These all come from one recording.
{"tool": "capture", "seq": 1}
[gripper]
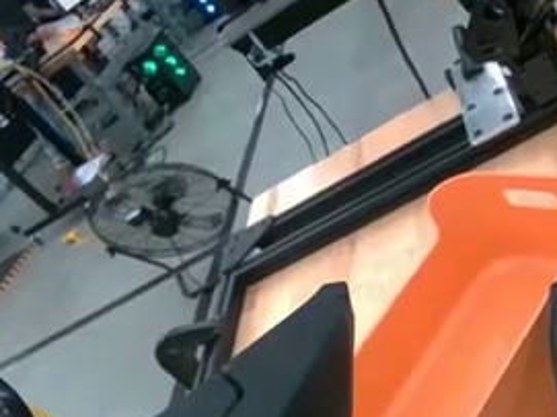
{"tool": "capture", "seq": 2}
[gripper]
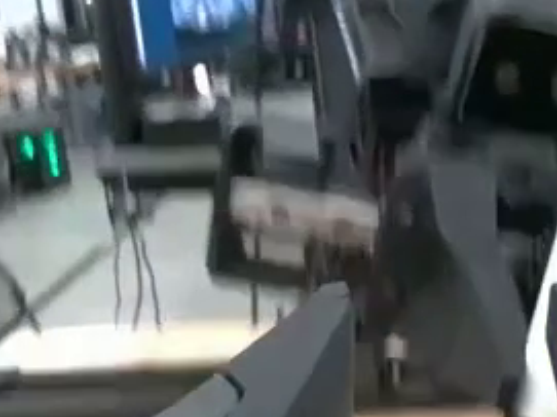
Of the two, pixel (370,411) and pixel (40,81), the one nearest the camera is pixel (370,411).
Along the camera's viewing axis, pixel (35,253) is 3695 millimetres out.
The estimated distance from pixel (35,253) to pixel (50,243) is 178 millimetres.
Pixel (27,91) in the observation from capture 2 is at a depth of 5111 millimetres.
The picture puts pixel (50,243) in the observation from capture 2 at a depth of 3867 millimetres.
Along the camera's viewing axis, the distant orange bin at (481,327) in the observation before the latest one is 449 millimetres out.
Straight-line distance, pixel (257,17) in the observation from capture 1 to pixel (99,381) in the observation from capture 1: 2201 millimetres.
